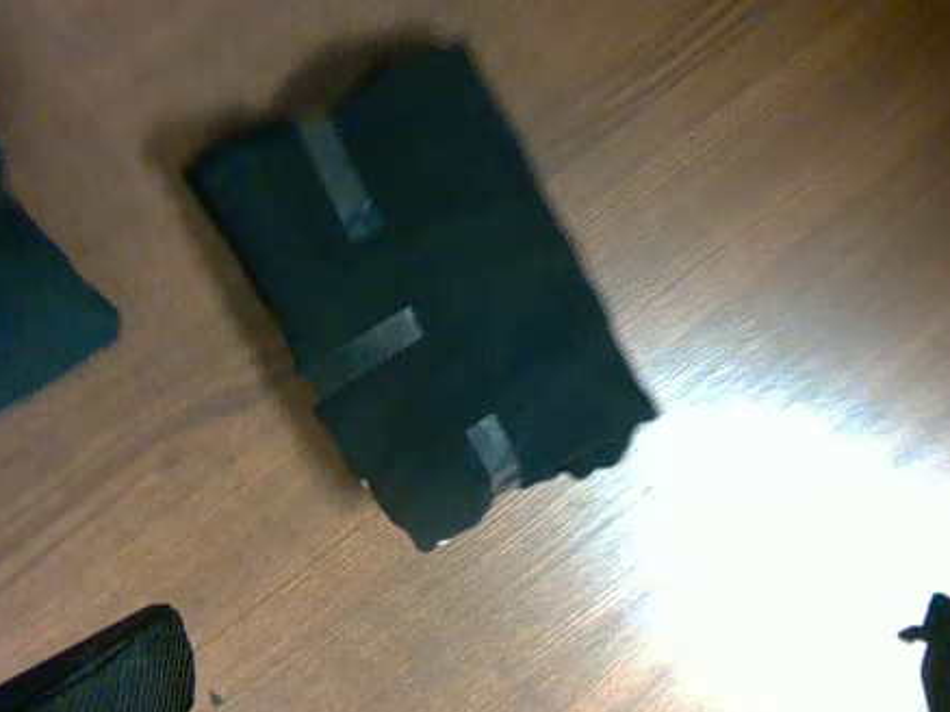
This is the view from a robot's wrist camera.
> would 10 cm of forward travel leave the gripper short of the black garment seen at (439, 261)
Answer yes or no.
yes
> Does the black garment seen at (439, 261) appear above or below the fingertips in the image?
above
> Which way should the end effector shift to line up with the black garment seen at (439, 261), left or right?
left
